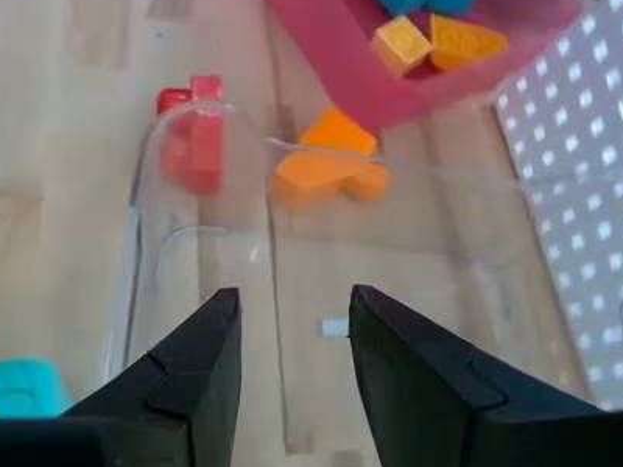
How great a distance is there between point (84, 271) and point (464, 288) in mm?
234

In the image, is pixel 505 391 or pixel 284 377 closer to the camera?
pixel 505 391

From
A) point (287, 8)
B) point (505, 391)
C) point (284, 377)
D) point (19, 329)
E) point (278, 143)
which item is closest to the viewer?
point (505, 391)

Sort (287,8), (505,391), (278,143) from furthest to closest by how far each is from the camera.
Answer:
1. (287,8)
2. (278,143)
3. (505,391)

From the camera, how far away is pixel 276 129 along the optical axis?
0.34 meters

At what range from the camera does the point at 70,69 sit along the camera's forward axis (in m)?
0.30

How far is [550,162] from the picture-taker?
35.9 cm

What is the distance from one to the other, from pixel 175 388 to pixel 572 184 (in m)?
0.34

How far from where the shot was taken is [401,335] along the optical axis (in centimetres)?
8.2

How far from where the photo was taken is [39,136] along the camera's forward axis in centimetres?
28.2

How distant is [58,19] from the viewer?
315 mm

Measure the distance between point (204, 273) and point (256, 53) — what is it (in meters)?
0.17

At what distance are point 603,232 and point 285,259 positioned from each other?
193 mm

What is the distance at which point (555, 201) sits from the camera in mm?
356

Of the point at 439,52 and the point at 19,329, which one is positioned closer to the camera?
the point at 19,329

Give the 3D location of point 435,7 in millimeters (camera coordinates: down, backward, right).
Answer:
(-180, -413, 97)

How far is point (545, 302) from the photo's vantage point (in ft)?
1.17

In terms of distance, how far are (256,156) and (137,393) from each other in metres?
0.27

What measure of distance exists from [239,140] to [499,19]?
0.833 ft

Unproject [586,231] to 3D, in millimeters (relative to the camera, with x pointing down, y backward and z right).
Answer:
(-2, -336, 171)

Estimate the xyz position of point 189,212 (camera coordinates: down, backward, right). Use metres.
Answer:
(-0.013, -0.297, -0.073)

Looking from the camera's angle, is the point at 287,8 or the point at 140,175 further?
the point at 287,8

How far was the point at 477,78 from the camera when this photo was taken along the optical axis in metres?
0.36
